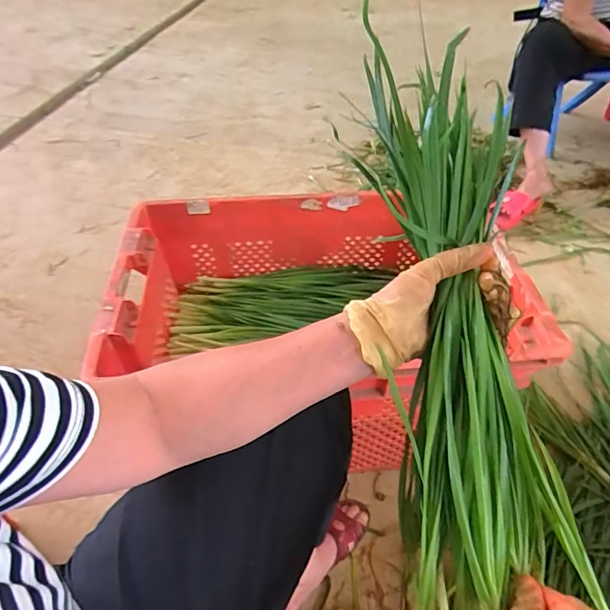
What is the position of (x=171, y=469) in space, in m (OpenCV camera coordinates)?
(-0.108, 0.134, 0.372)

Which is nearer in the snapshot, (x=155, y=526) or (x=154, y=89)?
(x=155, y=526)

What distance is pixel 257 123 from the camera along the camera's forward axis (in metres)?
1.88

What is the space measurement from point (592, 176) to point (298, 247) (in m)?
1.17

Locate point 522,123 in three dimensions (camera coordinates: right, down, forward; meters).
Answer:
(0.629, -0.522, 1.396)

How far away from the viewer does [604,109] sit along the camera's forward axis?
186.1 centimetres

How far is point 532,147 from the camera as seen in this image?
1309 millimetres

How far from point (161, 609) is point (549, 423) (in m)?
0.73

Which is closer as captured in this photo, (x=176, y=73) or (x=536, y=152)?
(x=536, y=152)

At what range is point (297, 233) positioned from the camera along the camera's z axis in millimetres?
906

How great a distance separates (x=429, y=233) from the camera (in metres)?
0.39

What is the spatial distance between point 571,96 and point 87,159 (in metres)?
1.79

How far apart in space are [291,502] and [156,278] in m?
0.50

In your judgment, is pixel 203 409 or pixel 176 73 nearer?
pixel 203 409

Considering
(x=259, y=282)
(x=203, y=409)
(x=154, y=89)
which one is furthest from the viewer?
(x=154, y=89)

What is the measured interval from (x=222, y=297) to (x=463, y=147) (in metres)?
0.57

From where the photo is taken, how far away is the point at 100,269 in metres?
1.20

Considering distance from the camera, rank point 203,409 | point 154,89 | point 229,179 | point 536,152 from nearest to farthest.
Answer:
point 203,409, point 536,152, point 229,179, point 154,89

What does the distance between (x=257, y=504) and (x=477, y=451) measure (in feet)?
0.60

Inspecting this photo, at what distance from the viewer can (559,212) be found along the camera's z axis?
1355mm

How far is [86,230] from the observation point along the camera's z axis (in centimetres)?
131.8

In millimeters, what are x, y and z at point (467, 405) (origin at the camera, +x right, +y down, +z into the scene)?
(123, 77, 350)

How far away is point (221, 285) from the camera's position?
91.2 cm
